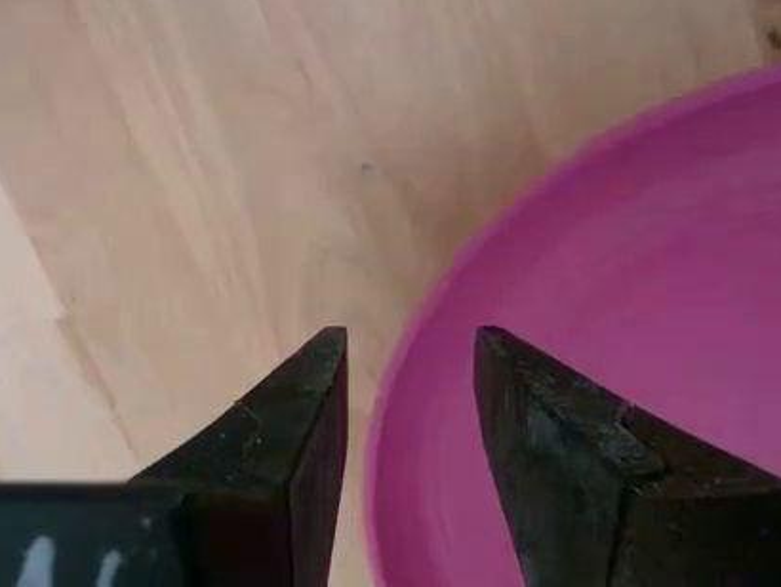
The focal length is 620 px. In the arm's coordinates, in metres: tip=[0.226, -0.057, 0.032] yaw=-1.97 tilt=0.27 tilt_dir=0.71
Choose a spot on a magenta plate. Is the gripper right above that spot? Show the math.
Magenta plate: at (728, 263)
Going straight down, the gripper lands at: (448, 299)
Gap right in the image ≈ 0.057 m
Gap up in the image ≈ 0.011 m
Image right, in the arm's axes = (cos(yaw), sin(yaw)) = (cos(-1.97), sin(-1.97)) = (-0.389, -0.921)
Image up, in the arm's axes = (-sin(yaw), cos(yaw)) = (0.921, -0.389)
Move = gap right × image right + gap up × image up = 0.057 × (-0.389, -0.921) + 0.011 × (0.921, -0.389) = (-0.012, -0.057) m
New position = tip + move = (0.226, -0.057) + (-0.012, -0.057) = (0.214, -0.114) m
Length of the move = √((-0.012)² + (-0.057)²) = 0.058 m
Lined up (within 0.02 m)? 0.058 ≥ 0.02, so no
